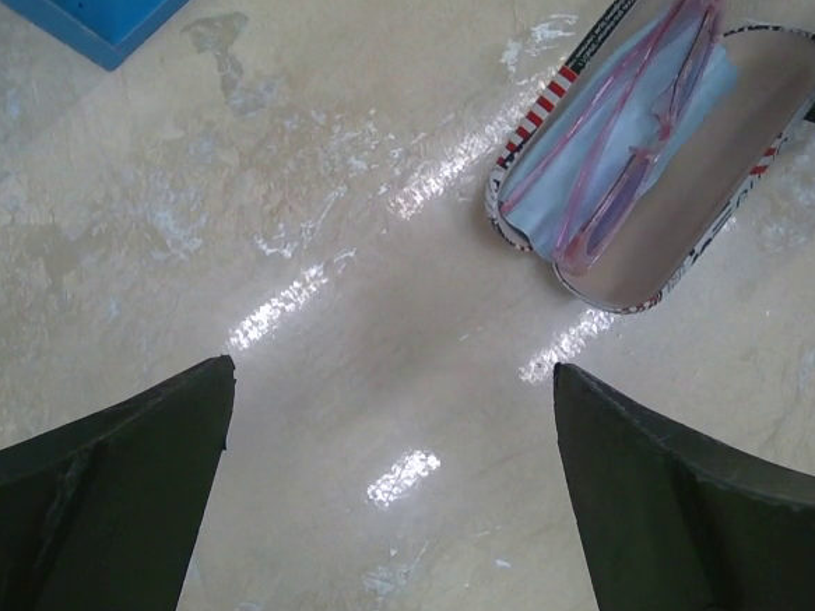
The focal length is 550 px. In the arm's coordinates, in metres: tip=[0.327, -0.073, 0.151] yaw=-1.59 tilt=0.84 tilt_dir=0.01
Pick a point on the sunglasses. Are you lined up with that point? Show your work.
Sunglasses: pixel (633, 132)
Where the gripper would land if it went straight down: (409, 328)
Gap right in the image ≈ 0.109 m
Gap up in the image ≈ 0.098 m
Image right, in the arm's axes = (cos(yaw), sin(yaw)) = (cos(-1.59), sin(-1.59)) = (-0.019, -1.000)
Image up, in the arm's axes = (-sin(yaw), cos(yaw)) = (1.000, -0.019)
Move = gap right × image right + gap up × image up = 0.109 × (-0.019, -1.000) + 0.098 × (1.000, -0.019) = (0.096, -0.111) m
New position = tip + move = (0.327, -0.073) + (0.096, -0.111) = (0.423, -0.184) m
Distance to move = √(0.096² + (-0.111)²) = 0.147 m
Lined up (within 0.02 m)? 0.147 ≥ 0.02, so no
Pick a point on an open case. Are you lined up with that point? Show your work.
Open case: pixel (765, 76)
Where the gripper would land if it went straight down: (409, 328)
Gap right in the image ≈ 0.175 m
Gap up in the image ≈ 0.126 m
Image right, in the arm's axes = (cos(yaw), sin(yaw)) = (cos(-1.59), sin(-1.59)) = (-0.019, -1.000)
Image up, in the arm's axes = (-sin(yaw), cos(yaw)) = (1.000, -0.019)
Move = gap right × image right + gap up × image up = 0.175 × (-0.019, -1.000) + 0.126 × (1.000, -0.019) = (0.123, -0.177) m
New position = tip + move = (0.327, -0.073) + (0.123, -0.177) = (0.450, -0.250) m
Distance to move = √(0.123² + (-0.177)²) = 0.216 m
Lined up (within 0.02 m)? 0.216 ≥ 0.02, so no
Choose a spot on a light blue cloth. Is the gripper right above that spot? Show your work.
Light blue cloth: pixel (583, 99)
Where the gripper would land if it went straight down: (409, 328)
Gap right in the image ≈ 0.080 m
Gap up in the image ≈ 0.109 m
Image right, in the arm's axes = (cos(yaw), sin(yaw)) = (cos(-1.59), sin(-1.59)) = (-0.019, -1.000)
Image up, in the arm's axes = (-sin(yaw), cos(yaw)) = (1.000, -0.019)
Move = gap right × image right + gap up × image up = 0.080 × (-0.019, -1.000) + 0.109 × (1.000, -0.019) = (0.107, -0.082) m
New position = tip + move = (0.327, -0.073) + (0.107, -0.082) = (0.434, -0.155) m
Distance to move = √(0.107² + (-0.082)²) = 0.135 m
Lined up (within 0.02 m)? 0.135 ≥ 0.02, so no
